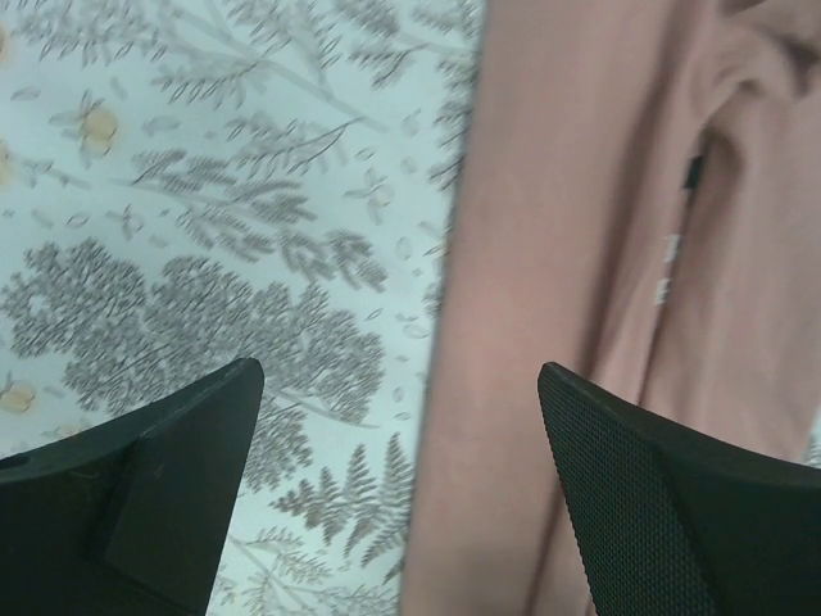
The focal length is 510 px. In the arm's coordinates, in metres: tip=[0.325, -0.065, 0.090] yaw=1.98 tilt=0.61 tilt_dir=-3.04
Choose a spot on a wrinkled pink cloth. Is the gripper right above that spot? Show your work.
Wrinkled pink cloth: at (599, 96)
Where the gripper would land: (361, 304)
Offset right in the picture ≈ 0.100 m
Offset up in the picture ≈ 0.086 m
Picture right, in the arm's axes = (cos(yaw), sin(yaw)) = (cos(1.98), sin(1.98)) = (-0.398, 0.917)
Picture up, in the arm's axes = (-sin(yaw), cos(yaw)) = (-0.917, -0.398)
Move = offset right × picture right + offset up × picture up = 0.100 × (-0.398, 0.917) + 0.086 × (-0.917, -0.398) = (-0.119, 0.057) m
Goal = tip + move = (0.325, -0.065) + (-0.119, 0.057) = (0.206, -0.008) m
Length of the move = √((-0.119)² + 0.057²) = 0.132 m
Lined up (within 0.02 m)? 0.132 ≥ 0.02, so no
